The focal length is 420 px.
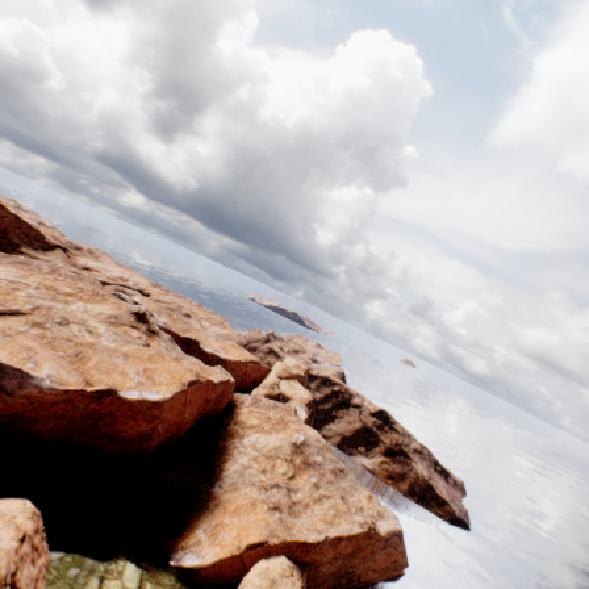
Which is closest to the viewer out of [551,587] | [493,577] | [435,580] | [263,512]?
[263,512]

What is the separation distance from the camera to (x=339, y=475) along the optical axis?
48198 mm

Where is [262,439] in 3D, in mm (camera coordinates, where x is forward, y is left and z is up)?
(52172, 4003, -17626)

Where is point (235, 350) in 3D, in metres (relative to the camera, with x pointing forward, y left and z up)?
(74.94, 10.47, -9.83)

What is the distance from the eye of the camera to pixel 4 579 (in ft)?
66.4

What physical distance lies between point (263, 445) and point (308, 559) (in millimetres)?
16337

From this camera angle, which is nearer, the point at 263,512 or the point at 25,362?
the point at 25,362

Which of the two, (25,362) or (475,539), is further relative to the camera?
(475,539)

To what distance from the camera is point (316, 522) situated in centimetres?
3930

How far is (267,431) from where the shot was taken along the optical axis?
178 feet

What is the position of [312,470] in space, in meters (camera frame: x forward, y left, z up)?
(47.37, -1.87, -19.22)

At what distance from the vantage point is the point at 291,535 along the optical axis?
3548cm

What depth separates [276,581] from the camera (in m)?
31.6

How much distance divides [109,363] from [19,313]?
8.87m

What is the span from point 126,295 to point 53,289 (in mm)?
13608

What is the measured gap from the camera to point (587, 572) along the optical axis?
7752cm

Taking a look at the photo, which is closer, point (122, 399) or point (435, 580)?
point (122, 399)

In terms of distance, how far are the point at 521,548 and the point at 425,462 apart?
64.2 ft

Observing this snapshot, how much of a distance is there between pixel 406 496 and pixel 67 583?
58.5 meters

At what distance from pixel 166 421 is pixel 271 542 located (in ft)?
44.3

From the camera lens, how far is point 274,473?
4580cm

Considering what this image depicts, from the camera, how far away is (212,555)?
109 ft

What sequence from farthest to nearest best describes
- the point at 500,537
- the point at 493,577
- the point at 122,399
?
the point at 500,537 > the point at 493,577 > the point at 122,399
